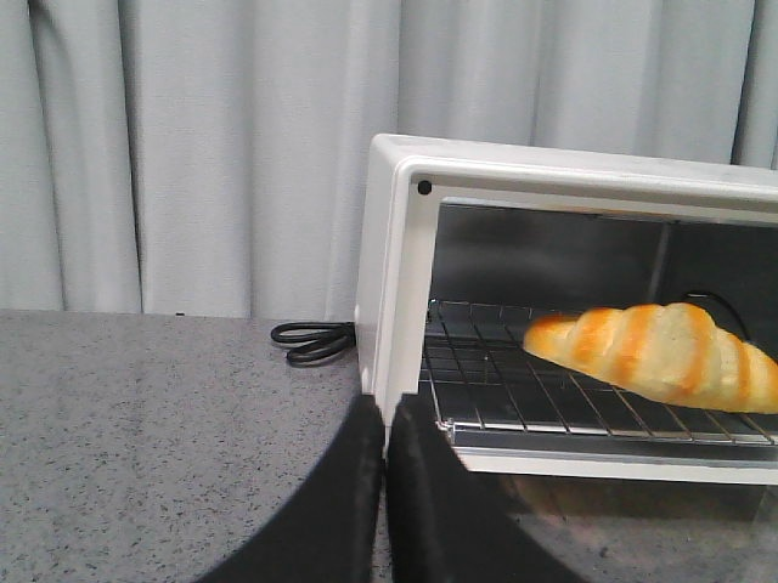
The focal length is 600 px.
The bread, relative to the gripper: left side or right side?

I'm going with right.

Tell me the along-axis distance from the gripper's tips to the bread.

Close to 8 inches.

